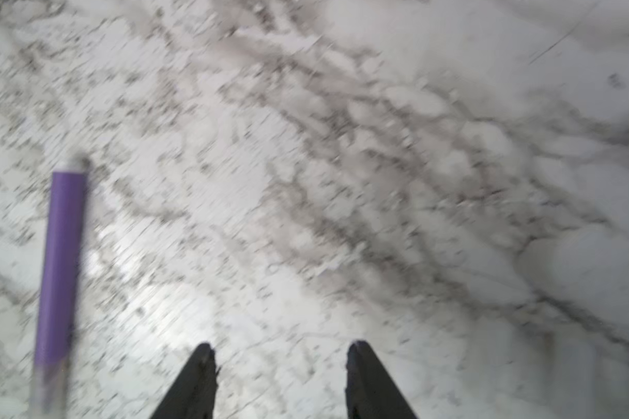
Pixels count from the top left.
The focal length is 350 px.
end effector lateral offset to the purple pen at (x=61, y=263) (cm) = 11.9 to the left
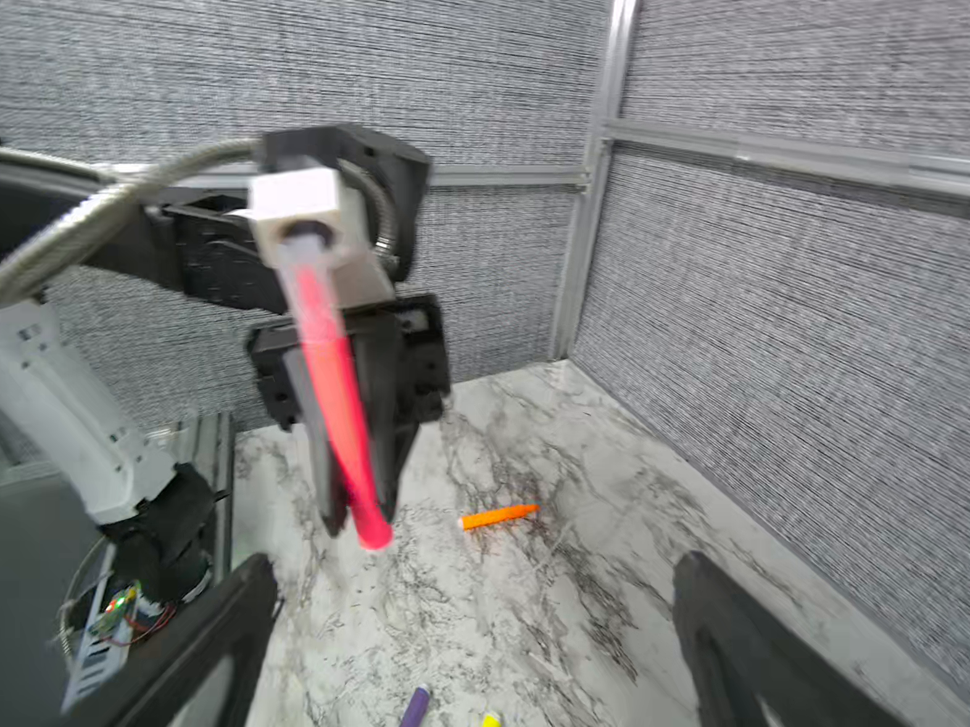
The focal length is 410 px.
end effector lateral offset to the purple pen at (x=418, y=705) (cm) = 6.0 to the left
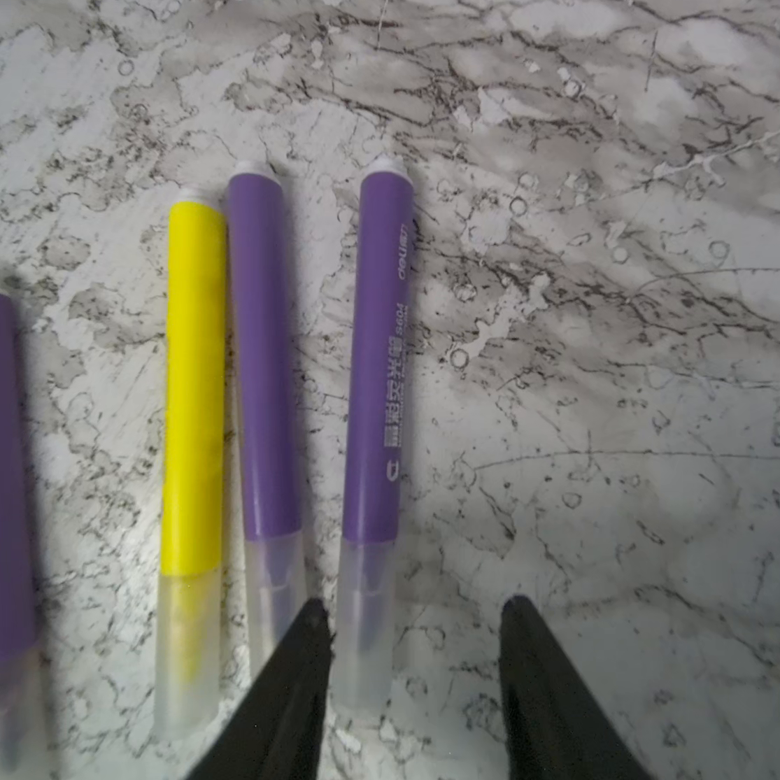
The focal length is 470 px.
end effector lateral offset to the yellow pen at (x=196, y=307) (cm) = 6.3 to the left
